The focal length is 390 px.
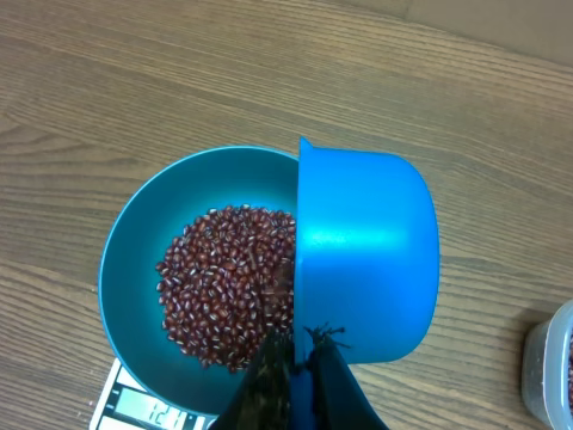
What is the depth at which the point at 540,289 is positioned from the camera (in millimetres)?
340

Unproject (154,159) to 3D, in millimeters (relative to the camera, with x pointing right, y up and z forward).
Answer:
(-123, 52, 371)

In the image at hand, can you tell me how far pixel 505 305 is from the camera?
1.099 ft

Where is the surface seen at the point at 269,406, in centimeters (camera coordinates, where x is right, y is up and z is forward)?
(-0.3, -2.9, 6.0)

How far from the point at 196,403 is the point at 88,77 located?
334mm

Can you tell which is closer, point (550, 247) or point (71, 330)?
point (71, 330)

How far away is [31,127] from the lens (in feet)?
1.242

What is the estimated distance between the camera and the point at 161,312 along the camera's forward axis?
28.3 cm

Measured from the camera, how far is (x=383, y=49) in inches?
16.40

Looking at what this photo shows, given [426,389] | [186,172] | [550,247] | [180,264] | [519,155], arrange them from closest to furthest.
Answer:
[186,172], [180,264], [426,389], [550,247], [519,155]

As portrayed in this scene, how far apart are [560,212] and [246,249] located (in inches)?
12.15

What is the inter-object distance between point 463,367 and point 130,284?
272mm

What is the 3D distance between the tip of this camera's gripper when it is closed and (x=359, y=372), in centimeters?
24.8

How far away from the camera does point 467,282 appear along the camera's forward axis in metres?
0.340

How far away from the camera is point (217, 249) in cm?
29.4

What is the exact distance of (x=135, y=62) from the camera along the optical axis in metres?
0.404

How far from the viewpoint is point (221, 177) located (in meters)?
0.287

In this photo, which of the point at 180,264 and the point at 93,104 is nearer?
the point at 180,264

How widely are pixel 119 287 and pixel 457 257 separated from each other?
28.0 centimetres

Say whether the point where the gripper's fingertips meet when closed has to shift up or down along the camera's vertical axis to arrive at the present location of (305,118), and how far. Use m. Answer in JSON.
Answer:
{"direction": "up", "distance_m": 0.131}

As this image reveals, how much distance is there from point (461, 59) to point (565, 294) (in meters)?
0.265

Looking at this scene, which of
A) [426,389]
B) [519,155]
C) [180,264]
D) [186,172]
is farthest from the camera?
[519,155]

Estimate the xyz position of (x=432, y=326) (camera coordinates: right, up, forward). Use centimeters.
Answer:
(12.7, -9.7, 32.8)

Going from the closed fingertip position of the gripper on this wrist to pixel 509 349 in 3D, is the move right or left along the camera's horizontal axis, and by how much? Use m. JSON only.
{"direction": "right", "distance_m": 0.188}

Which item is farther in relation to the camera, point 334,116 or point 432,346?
point 334,116

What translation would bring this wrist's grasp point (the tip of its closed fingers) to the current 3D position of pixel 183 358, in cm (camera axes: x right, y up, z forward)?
(-7.5, -6.3, 17.1)

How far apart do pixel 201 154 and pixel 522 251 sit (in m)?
0.302
